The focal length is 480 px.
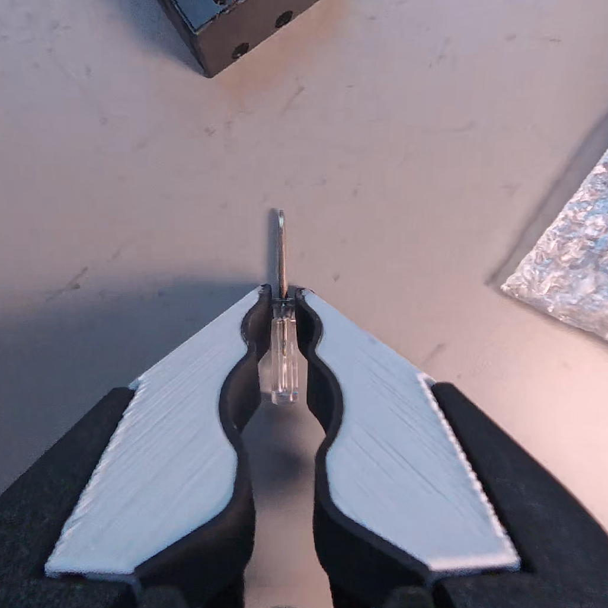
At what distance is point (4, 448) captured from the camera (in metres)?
0.154

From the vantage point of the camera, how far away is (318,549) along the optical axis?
0.076 metres

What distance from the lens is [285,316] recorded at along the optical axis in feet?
0.505

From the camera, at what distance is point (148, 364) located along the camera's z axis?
0.155m

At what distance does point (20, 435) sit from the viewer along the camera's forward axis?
0.154m

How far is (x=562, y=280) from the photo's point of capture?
150mm

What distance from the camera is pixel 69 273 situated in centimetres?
15.6

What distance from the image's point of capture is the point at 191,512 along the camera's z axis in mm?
67

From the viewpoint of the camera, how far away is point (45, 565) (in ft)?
0.195
